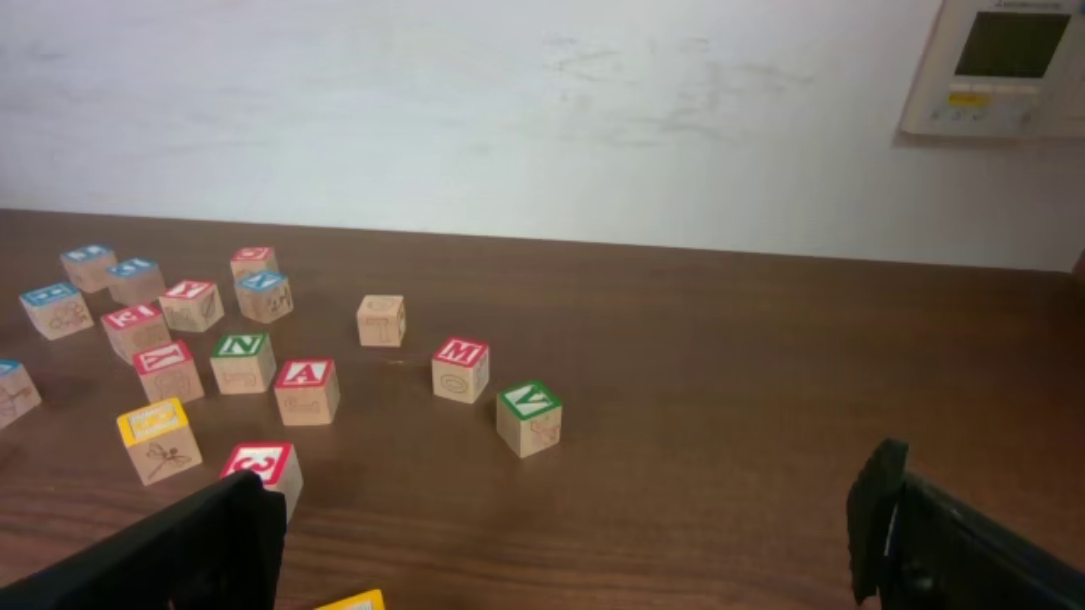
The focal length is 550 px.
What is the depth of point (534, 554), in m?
0.28
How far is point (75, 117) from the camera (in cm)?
59.4
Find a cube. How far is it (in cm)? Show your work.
Location: (156, 432)
Endpoints: (146, 407), (172, 473)
Span in the image = sqrt((172 - 146)^2 + (473 - 407)^2) = 71 px
Actual span: about 4.0 cm
Depth = focal length * actual span / span in the image = 550 * 4.0 / 71 = 31.0 cm
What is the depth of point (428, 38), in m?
0.54
